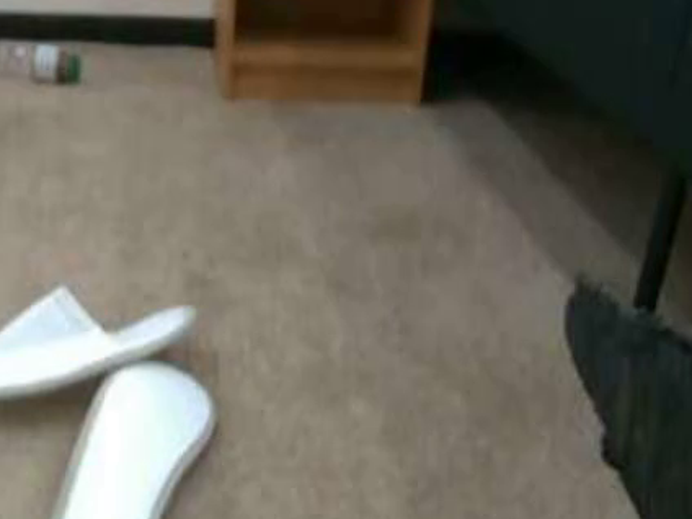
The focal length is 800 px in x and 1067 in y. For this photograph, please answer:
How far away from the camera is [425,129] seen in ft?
5.114

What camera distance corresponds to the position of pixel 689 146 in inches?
37.79

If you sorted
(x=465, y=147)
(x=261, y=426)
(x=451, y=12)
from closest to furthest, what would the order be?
(x=261, y=426) < (x=465, y=147) < (x=451, y=12)

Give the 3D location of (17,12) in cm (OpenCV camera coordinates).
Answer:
(-73.6, -42.2, 171.9)

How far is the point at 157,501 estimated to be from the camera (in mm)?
677

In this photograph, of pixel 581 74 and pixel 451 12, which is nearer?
pixel 581 74

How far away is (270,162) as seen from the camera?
1.361 metres

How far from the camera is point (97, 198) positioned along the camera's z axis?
1177mm

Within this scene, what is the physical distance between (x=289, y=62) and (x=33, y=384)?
0.953 metres

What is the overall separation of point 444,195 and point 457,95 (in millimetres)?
439

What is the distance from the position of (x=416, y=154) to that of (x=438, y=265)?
13.11 inches

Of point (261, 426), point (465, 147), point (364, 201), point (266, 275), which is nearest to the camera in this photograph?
point (261, 426)

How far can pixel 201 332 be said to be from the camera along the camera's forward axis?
3.100ft

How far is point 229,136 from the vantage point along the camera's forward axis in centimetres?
143.2

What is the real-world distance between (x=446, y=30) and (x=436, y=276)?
930 millimetres

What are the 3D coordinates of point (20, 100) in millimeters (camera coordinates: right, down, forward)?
(-618, -231, 1452)

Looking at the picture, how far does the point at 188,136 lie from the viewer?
4.630 feet

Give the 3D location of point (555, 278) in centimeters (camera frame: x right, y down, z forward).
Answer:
(27.6, 2.1, 116.2)

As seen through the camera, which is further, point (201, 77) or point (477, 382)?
point (201, 77)

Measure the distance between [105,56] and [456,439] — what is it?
45.68 inches

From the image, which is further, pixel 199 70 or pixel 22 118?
pixel 199 70

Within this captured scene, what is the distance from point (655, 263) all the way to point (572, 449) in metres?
0.233

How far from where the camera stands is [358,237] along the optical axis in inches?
46.71
